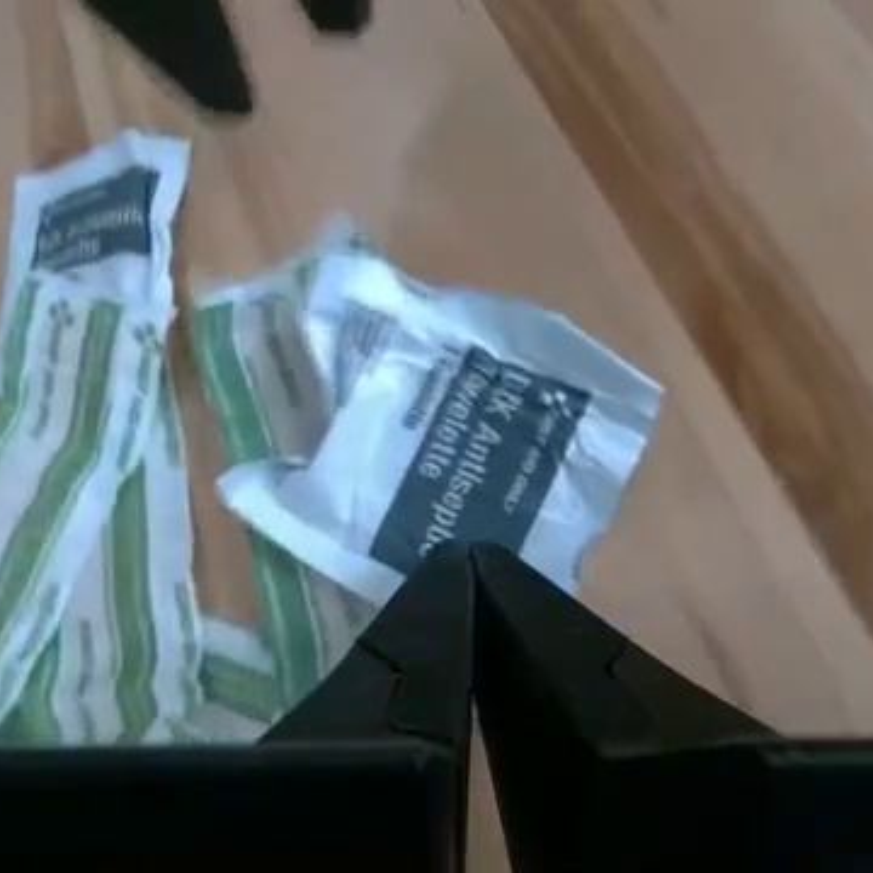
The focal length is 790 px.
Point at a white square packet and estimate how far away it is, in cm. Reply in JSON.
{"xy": [415, 525], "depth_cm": 11.6}
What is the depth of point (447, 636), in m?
0.076
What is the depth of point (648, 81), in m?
0.128
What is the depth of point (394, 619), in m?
0.080
